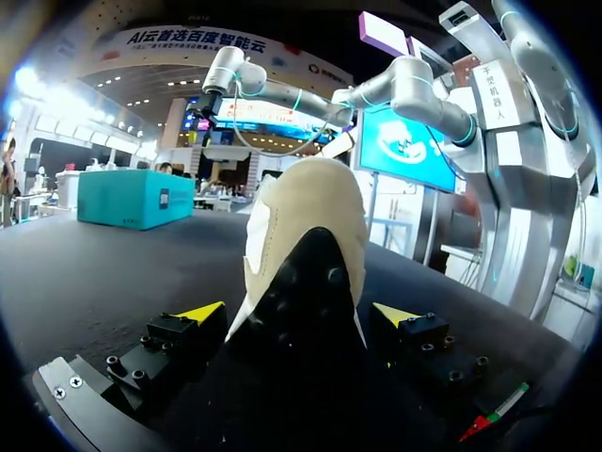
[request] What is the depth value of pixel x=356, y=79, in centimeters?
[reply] Roughly 509.6 centimeters from the viewpoint.
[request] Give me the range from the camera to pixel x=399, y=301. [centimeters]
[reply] Somewhere near 20.8 centimeters.
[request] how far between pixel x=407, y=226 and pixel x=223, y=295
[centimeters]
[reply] 259.0 centimeters
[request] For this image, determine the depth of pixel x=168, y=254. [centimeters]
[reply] Roughly 25.5 centimeters.
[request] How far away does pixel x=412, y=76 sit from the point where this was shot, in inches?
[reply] It's roughly 12.7 inches from the lens.
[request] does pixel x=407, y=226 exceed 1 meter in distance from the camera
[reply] Yes.
